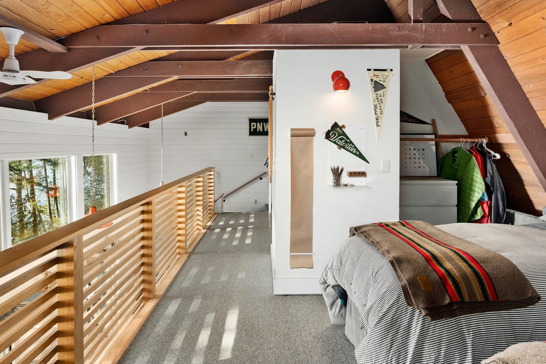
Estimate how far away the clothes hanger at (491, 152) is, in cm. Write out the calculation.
Edge pixels: (483, 138), (497, 159)
Physical size ≈ 26.8 cm
Size in pixels = √((497 - 483)² + (159 - 138)²) = 25 px
Focal length ≈ 360 px
Distance = focal length × physical size / size in pixels = 360 × 26.8 / 25 = 385.9 cm
